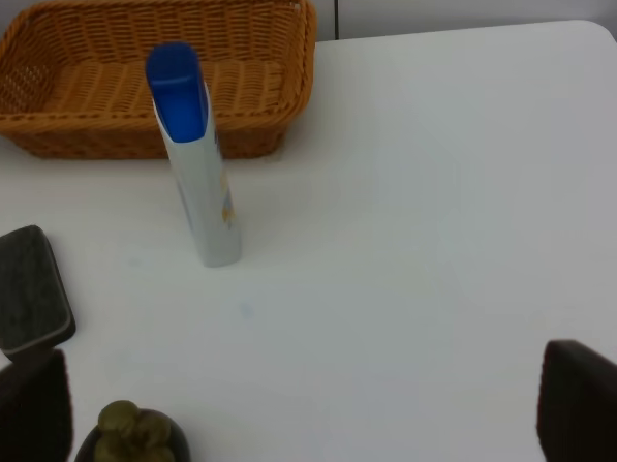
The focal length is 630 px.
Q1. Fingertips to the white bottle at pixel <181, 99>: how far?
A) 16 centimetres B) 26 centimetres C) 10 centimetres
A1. B

